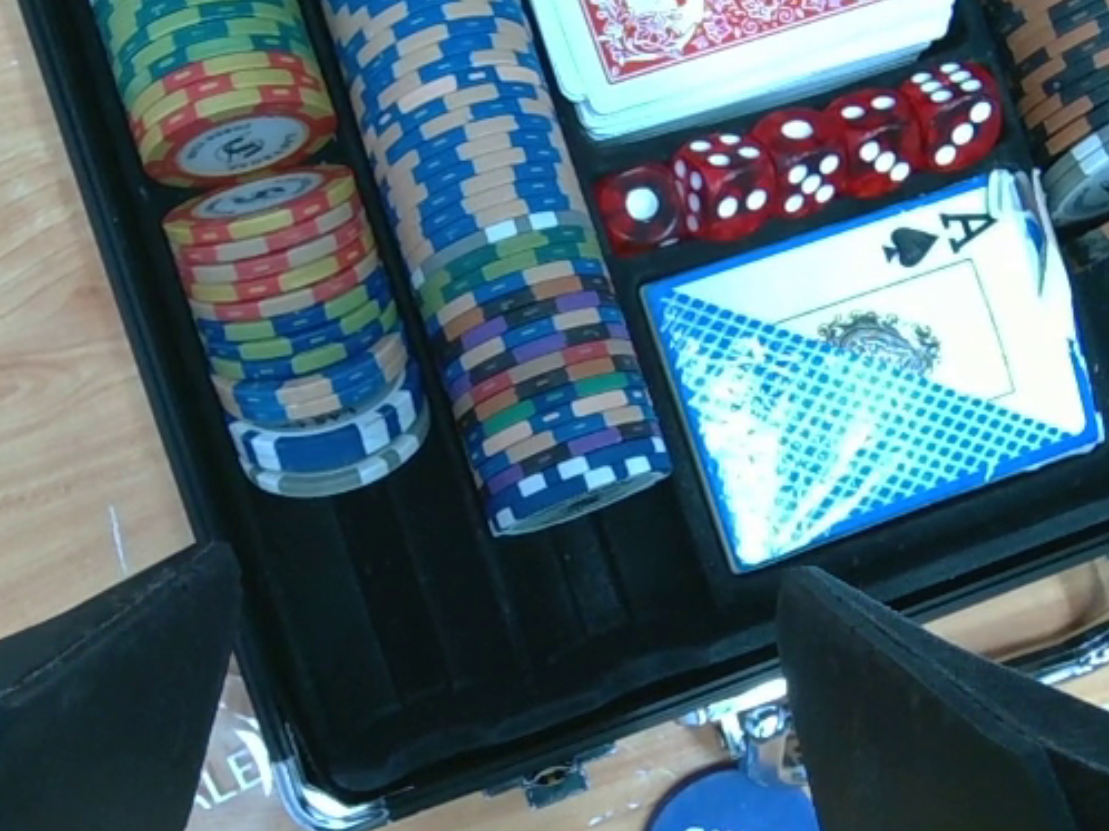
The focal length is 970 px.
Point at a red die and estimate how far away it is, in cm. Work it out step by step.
Pixel: (724, 170)
Edges: (723, 134), (723, 239)
Size in the image = 239 - 134 = 105 px
True size ~ 2.2 cm
Distance from the camera = focal length * true size / size in the image = 970 * 2.2 / 105 = 20.3 cm
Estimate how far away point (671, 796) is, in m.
0.227
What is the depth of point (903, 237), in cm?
20.9
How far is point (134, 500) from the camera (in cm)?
21.8
